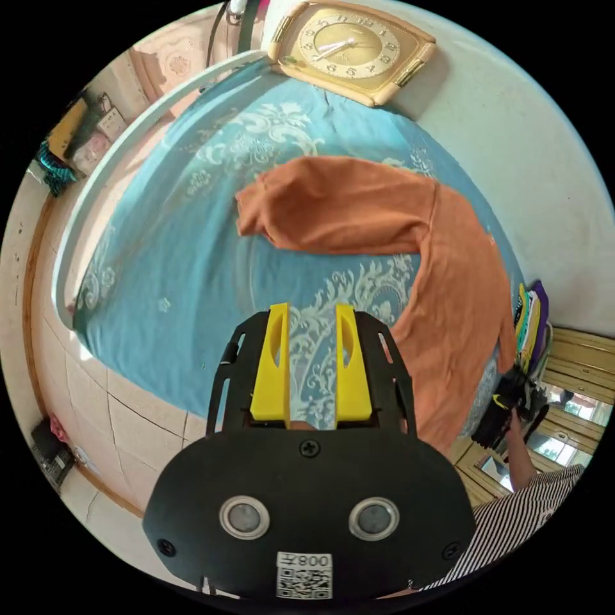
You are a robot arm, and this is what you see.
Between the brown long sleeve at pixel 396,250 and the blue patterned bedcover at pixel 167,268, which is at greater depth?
the brown long sleeve
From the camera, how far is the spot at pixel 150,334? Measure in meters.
0.276 m
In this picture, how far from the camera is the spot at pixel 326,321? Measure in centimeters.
37.3 cm
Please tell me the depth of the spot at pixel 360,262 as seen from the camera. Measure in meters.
0.381 m
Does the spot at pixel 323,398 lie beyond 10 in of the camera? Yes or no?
yes
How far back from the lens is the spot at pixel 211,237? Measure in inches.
11.6 in
